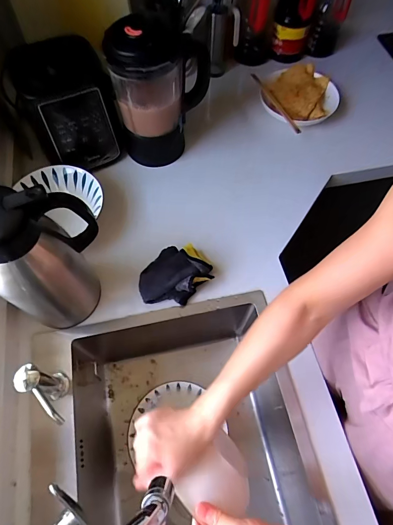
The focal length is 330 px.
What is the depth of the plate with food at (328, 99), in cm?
85.4
